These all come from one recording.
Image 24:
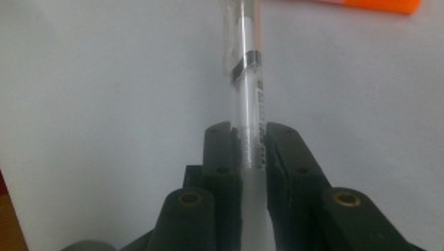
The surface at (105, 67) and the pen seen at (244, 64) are 12 cm apart.
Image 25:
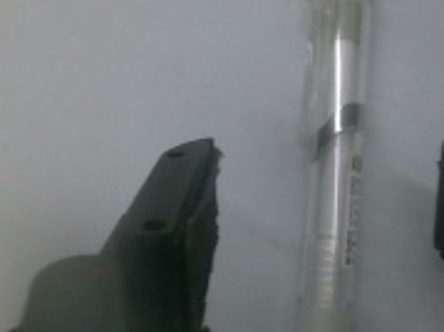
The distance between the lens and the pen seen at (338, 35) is 13 cm.
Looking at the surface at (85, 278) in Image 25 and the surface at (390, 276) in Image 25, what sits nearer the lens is the surface at (85, 278) in Image 25.
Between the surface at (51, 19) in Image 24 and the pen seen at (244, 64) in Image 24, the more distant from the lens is the surface at (51, 19) in Image 24.
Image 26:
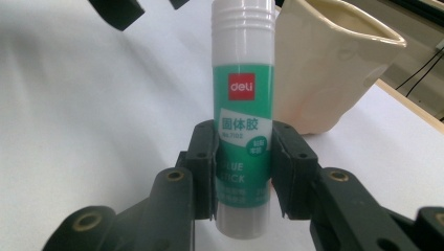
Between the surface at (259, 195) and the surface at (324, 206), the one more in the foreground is the surface at (324, 206).
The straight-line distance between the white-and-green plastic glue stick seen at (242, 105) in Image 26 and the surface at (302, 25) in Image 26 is 12 cm.
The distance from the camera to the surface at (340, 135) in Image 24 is 16 cm.
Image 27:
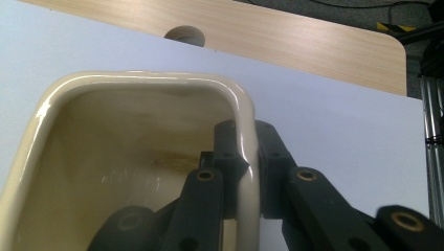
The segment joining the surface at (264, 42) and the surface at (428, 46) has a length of 119 cm.
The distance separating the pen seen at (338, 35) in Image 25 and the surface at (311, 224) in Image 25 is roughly 5 cm.
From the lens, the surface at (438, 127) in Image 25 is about 12 cm away.
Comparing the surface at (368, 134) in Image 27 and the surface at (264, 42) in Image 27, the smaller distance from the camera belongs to the surface at (368, 134) in Image 27.
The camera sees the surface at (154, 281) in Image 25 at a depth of 7 cm.
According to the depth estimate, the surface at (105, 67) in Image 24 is 19 cm from the camera.
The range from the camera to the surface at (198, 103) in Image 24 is 17 cm.
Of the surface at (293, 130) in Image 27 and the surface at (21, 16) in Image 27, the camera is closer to the surface at (293, 130) in Image 27.
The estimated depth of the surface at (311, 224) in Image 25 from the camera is 12 cm.
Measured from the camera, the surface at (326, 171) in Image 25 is 12 cm away.
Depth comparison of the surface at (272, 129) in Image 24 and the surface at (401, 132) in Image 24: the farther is the surface at (401, 132) in Image 24.
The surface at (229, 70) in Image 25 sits 13 cm from the camera.
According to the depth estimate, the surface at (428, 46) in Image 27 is 102 cm from the camera.
